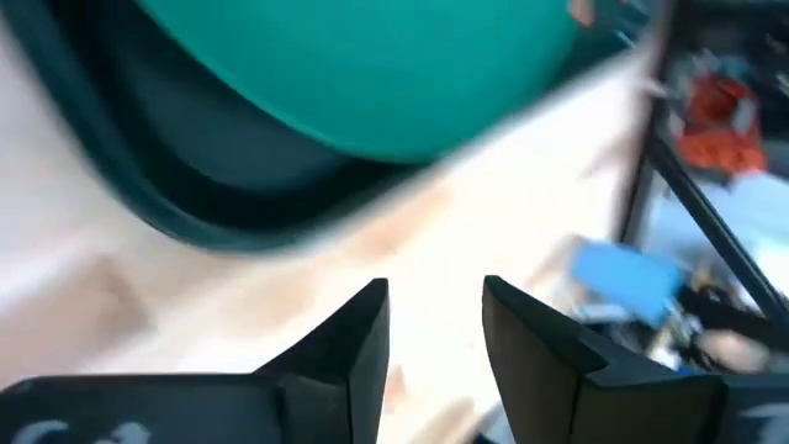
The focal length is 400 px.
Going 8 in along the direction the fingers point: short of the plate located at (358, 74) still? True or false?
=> False.
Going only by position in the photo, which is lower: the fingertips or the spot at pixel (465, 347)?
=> The spot at pixel (465, 347).
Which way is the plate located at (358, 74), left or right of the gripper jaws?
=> Left.
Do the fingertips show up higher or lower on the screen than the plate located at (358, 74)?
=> Lower.
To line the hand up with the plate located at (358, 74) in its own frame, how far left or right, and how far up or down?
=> Left: 1.1 in; up: 2.3 in.
